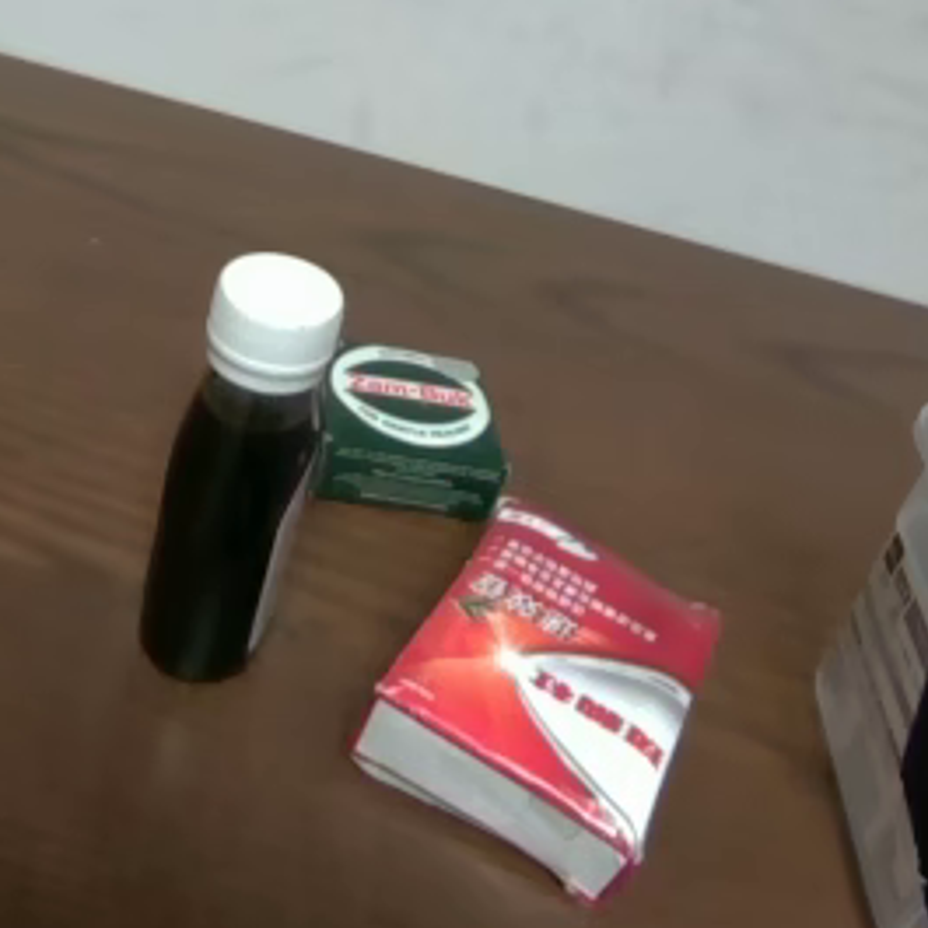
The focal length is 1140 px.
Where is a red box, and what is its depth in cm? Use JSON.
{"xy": [523, 726], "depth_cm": 26.9}
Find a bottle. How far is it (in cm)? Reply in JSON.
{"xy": [236, 485], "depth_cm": 26.6}
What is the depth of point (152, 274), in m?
0.472
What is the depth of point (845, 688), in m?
0.332
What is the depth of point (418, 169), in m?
0.625
